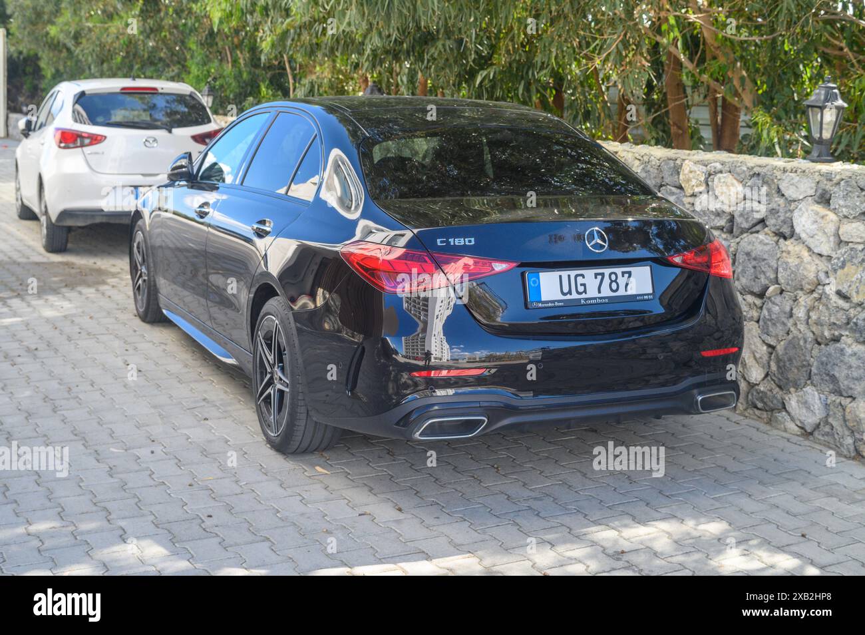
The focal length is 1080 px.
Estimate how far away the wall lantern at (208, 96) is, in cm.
1606.2
